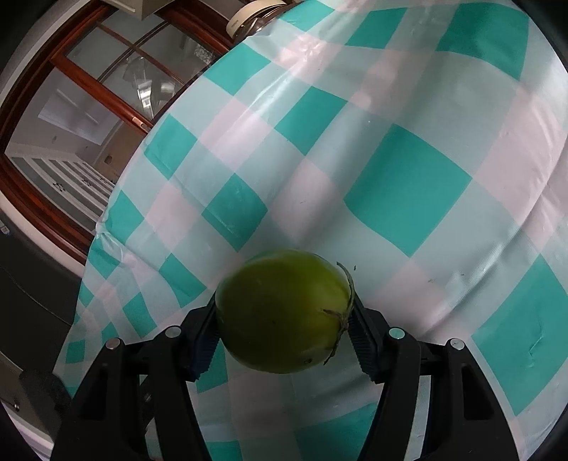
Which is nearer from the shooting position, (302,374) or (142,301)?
(302,374)

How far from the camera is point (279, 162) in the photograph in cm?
19.0

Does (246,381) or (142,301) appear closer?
(246,381)

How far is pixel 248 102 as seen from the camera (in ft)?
0.61

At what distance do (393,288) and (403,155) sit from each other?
7.1cm

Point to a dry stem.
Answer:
(345, 320)

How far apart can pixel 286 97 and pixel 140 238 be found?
9.04 inches

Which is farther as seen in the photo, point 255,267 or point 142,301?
point 142,301

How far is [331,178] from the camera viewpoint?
0.483 feet

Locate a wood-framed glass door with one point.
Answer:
(88, 117)

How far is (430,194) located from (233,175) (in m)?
0.17

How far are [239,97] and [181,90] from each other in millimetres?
1273

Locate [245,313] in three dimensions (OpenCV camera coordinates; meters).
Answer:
(-0.015, 0.030, 0.077)

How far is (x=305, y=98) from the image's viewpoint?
0.17 meters

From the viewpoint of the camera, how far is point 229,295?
0.268 ft

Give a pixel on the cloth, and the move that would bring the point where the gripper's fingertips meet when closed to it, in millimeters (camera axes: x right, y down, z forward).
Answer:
(408,184), offset (61, -62, -33)

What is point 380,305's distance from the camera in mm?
109

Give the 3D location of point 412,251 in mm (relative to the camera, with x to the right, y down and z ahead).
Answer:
(69, 9, 105)

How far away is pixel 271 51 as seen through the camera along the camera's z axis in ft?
0.55

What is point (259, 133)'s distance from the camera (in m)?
0.19
